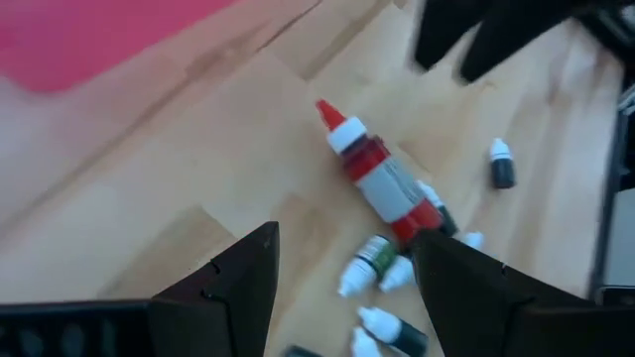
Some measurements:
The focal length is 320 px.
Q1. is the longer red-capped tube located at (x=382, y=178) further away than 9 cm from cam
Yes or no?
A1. yes

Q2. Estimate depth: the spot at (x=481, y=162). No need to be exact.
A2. 30 cm

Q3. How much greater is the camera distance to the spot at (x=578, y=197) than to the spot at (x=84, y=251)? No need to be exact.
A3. 17 cm

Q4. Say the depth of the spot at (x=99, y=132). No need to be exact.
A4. 19 cm

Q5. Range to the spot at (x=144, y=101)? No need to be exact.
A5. 20 cm

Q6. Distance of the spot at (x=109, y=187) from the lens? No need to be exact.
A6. 18 cm

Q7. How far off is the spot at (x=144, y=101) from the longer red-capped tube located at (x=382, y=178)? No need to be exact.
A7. 16 cm

